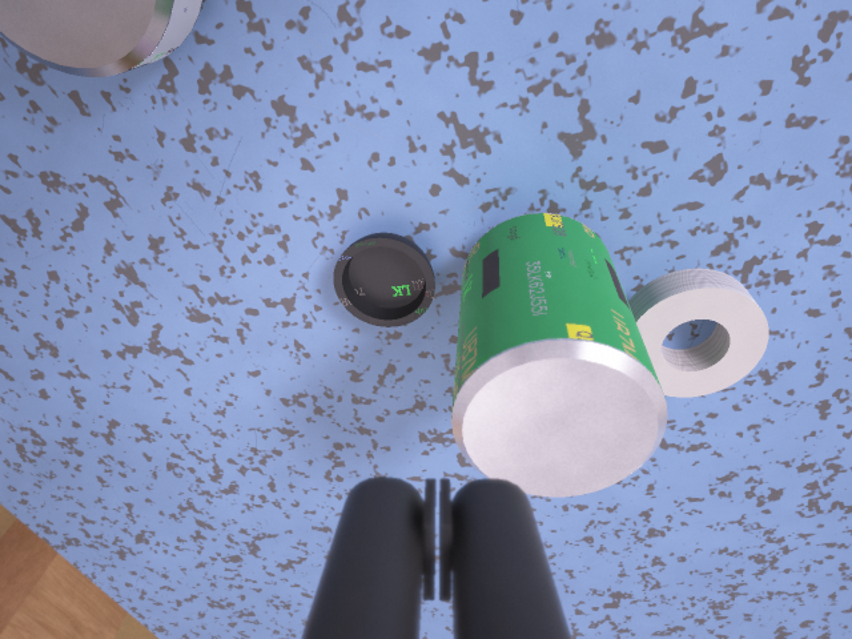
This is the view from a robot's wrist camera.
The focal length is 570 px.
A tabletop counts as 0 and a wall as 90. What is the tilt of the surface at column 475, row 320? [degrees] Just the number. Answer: 90
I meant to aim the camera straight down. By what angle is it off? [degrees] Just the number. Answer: 34
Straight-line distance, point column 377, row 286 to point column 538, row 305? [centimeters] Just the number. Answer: 12
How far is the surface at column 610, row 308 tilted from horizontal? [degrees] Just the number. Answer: 90
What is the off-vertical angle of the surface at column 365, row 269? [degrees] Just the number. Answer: 90
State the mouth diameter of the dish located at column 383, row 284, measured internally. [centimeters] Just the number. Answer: 4
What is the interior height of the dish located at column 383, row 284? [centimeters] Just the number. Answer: 1
